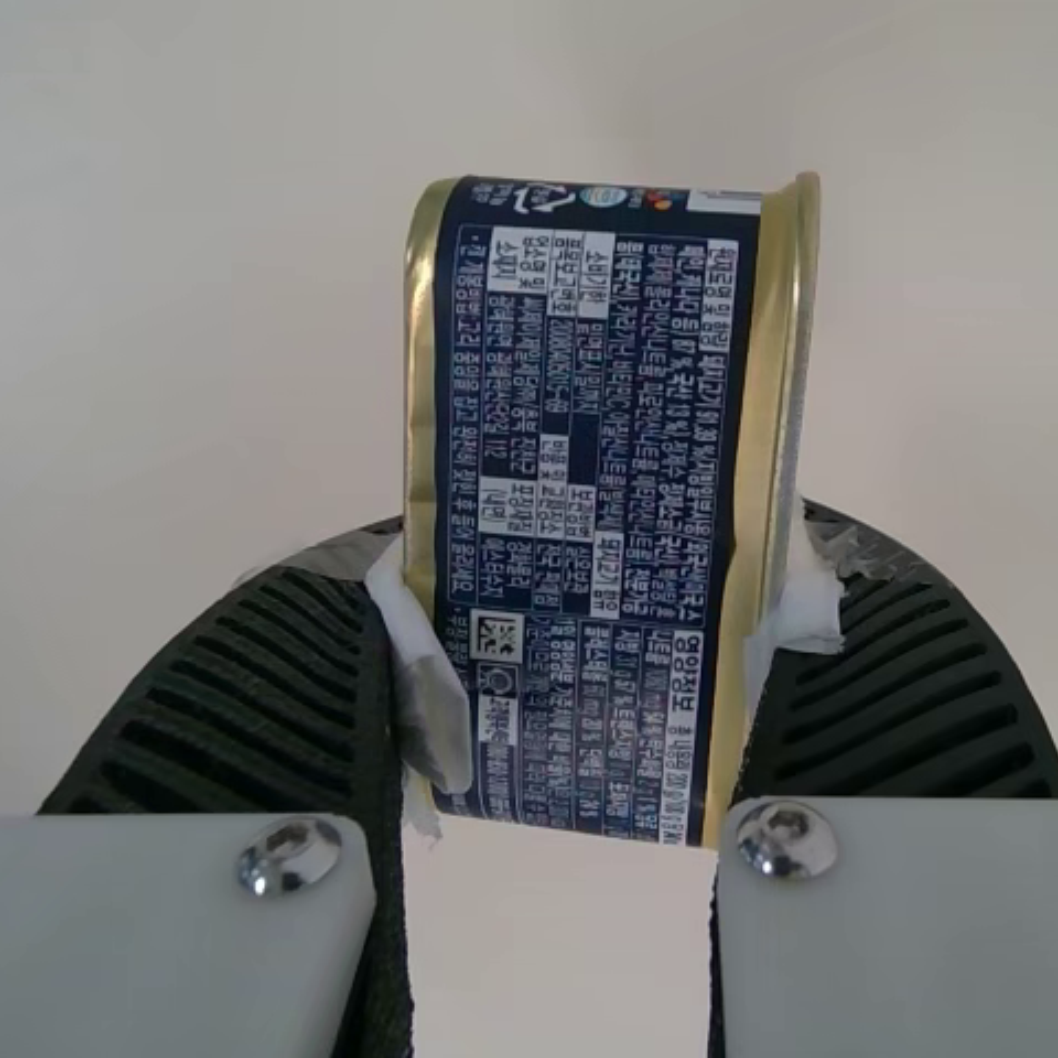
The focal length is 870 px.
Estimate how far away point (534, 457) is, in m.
0.10
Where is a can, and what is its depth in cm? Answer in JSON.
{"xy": [607, 336], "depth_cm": 9.4}
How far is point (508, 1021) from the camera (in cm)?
31.2
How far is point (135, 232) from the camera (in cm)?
27.6
